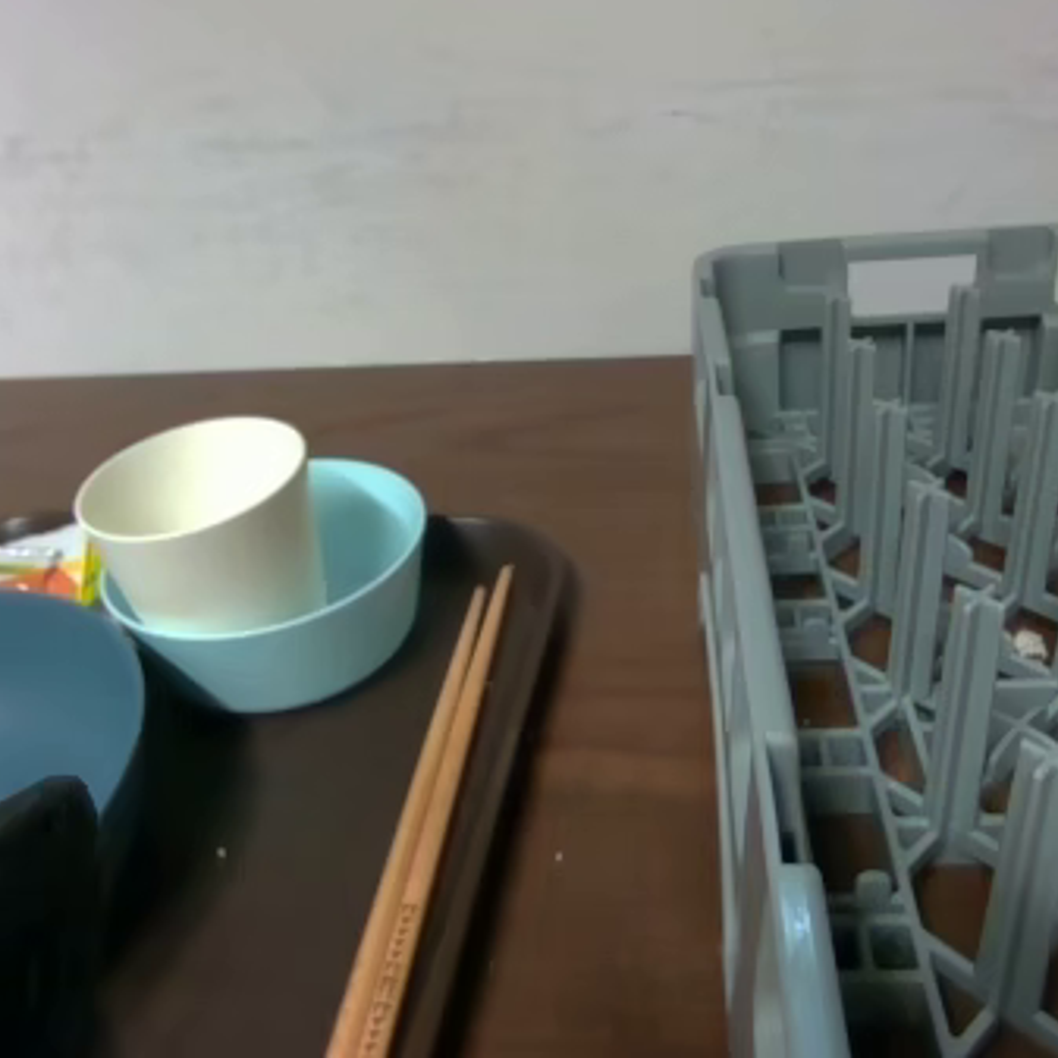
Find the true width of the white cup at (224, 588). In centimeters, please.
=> Roughly 6.6 centimeters.
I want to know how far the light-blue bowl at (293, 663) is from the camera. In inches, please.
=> Roughly 13.7 inches.
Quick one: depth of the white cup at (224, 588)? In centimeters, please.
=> Roughly 33.1 centimeters.
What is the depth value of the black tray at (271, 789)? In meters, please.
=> Roughly 0.334 meters.
